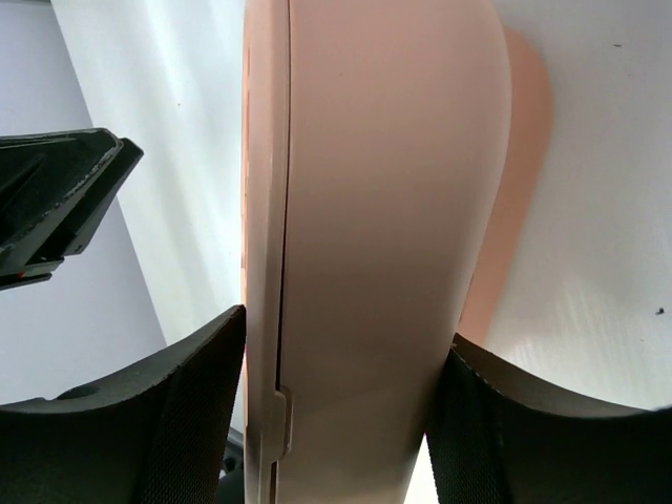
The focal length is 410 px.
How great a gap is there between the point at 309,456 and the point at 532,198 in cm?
13.1

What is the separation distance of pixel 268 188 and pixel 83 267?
72.8 centimetres

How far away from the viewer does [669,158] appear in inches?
5.12

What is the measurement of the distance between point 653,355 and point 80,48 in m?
0.731

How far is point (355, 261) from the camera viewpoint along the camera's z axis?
0.260 ft

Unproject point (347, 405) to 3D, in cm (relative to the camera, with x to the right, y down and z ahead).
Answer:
(0.3, 3.4, 9.4)

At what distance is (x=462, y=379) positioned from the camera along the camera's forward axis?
0.298 feet

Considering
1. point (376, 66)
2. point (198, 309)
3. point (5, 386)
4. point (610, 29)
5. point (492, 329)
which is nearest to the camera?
point (376, 66)

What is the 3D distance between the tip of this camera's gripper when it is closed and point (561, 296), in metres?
0.099

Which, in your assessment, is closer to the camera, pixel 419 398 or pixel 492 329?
pixel 419 398

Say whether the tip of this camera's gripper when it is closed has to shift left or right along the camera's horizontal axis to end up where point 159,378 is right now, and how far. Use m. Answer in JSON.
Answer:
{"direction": "left", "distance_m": 0.031}

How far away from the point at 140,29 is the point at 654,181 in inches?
17.88

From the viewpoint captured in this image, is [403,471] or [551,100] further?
[551,100]

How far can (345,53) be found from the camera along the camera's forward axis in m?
0.065

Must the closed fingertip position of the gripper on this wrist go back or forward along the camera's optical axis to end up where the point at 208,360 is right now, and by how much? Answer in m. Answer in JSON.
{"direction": "back", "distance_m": 0.047}

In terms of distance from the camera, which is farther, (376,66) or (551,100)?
(551,100)

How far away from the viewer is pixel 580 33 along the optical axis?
0.455ft

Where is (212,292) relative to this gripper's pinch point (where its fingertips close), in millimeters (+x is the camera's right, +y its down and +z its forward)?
(-133, 21, 308)

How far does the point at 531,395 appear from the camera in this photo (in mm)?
74

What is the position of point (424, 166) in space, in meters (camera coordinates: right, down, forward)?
(0.016, -0.016, 0.074)

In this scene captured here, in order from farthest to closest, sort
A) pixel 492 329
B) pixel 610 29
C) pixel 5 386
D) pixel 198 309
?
1. pixel 5 386
2. pixel 198 309
3. pixel 492 329
4. pixel 610 29

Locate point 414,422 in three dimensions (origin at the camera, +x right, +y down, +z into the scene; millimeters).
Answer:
(19, 41, 100)

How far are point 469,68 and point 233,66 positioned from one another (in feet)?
0.895

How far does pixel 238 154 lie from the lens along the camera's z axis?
331mm

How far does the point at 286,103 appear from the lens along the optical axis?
66 mm

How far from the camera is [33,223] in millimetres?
194

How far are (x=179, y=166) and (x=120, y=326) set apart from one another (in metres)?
0.405
